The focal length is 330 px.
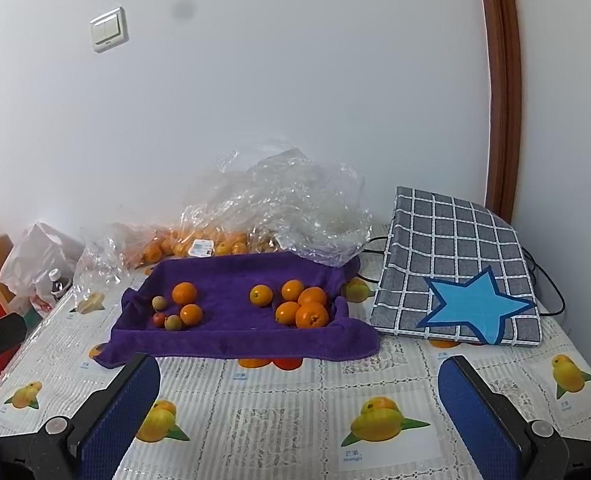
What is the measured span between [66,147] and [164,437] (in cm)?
72.8

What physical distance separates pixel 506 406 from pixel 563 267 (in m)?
0.565

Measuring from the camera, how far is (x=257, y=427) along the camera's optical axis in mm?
300

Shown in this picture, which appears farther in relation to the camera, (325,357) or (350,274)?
(350,274)

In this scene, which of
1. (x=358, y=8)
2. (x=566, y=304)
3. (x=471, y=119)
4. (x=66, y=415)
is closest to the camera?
(x=66, y=415)

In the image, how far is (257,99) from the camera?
0.612 metres

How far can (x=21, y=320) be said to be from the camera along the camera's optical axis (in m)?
0.145

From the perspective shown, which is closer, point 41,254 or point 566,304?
point 566,304

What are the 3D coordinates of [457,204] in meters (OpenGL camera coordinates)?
(0.306, 0.072, -0.568)

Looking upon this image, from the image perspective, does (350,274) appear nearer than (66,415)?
No

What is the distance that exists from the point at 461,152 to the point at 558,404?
0.549 m

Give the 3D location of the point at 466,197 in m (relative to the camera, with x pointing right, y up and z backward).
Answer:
(0.395, 0.103, -0.684)

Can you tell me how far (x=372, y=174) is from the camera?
0.678 m

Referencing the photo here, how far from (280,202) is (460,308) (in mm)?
378

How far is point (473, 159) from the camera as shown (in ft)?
2.101

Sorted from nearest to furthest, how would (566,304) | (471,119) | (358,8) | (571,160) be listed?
1. (571,160)
2. (566,304)
3. (358,8)
4. (471,119)

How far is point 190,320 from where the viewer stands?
1.475ft

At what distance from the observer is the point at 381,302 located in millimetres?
431

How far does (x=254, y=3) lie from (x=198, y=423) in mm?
691

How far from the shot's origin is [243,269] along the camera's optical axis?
0.575m

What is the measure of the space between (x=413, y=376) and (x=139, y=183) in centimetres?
68.8

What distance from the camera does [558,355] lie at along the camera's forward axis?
0.300 metres

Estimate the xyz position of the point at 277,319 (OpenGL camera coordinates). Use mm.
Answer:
(-25, -106, -435)
